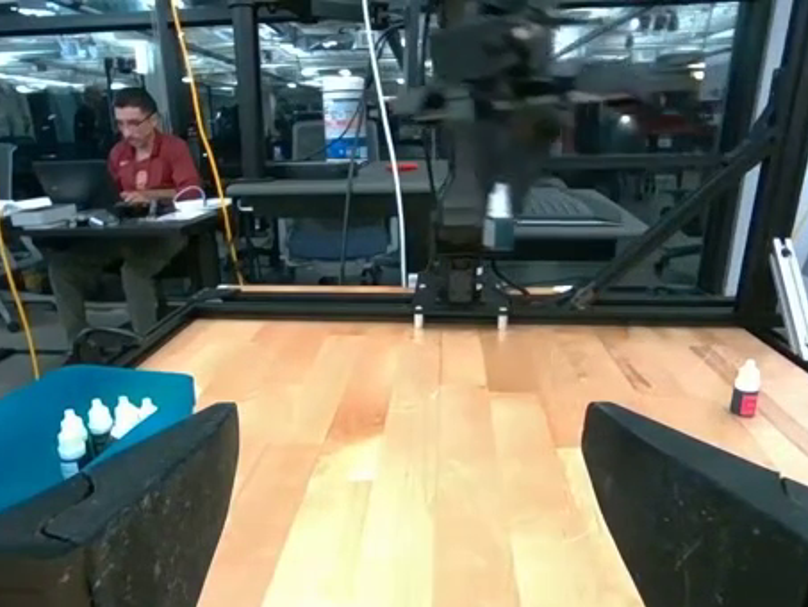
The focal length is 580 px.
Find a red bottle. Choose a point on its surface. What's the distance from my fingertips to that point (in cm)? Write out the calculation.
Where the fingertips would meet: at (419, 428), depth ≈ 11.0 cm
Red bottle: at (748, 388), depth ≈ 49.5 cm
Ahead = object depth − fingertip depth = 49.5 − 11.0 = 38.5 cm
Right of the fingertips ≈ 32.0 cm
Down from the fingertips ≈ 3.3 cm
Distance = √(ahead² + right² + down²) = √(38.5² + 32.0² + 3.3²) = 50.2 cm
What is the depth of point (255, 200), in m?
1.142
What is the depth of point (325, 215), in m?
1.122
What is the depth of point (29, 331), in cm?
302.3
